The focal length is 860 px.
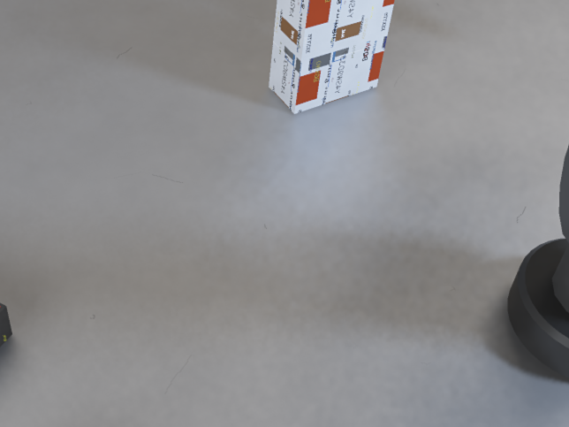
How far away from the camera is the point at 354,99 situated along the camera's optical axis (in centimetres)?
78.0

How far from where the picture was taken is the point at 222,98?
0.763 meters

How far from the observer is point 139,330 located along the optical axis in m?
0.581

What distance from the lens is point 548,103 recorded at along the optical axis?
80.3cm

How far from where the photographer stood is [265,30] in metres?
0.844

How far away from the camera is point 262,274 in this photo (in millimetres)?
625

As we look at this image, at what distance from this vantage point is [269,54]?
32.15 inches

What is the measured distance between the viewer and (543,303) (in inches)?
22.96

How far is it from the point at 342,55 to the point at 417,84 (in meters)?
0.101

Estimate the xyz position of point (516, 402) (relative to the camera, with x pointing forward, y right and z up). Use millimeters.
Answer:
(567, 153, -125)

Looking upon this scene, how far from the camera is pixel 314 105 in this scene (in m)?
0.764

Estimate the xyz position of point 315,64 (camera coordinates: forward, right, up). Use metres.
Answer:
(0.729, 0.027, 0.126)

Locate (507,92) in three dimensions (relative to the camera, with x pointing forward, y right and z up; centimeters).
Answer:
(81.0, 21.1, 11.4)
